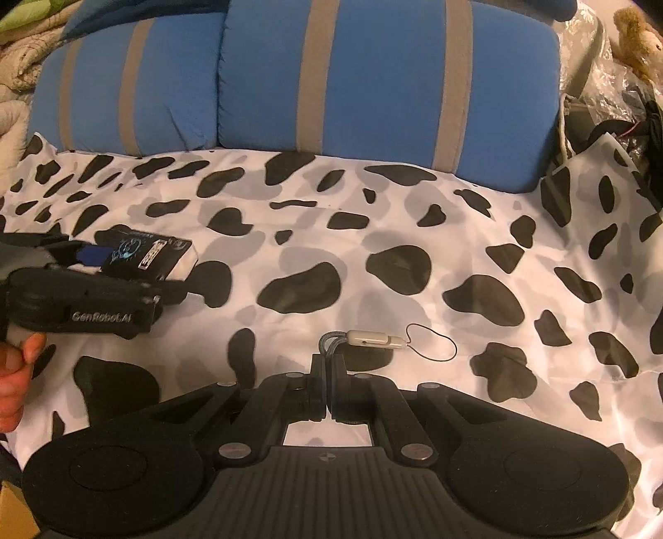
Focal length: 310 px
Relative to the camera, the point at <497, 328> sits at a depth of 26 cm.
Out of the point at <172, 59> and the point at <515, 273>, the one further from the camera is the point at <172, 59>.
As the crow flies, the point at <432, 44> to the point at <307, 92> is 21 cm.
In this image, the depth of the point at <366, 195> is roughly 40 cm.
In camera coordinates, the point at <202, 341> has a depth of 26 cm.
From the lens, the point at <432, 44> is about 33 cm away.
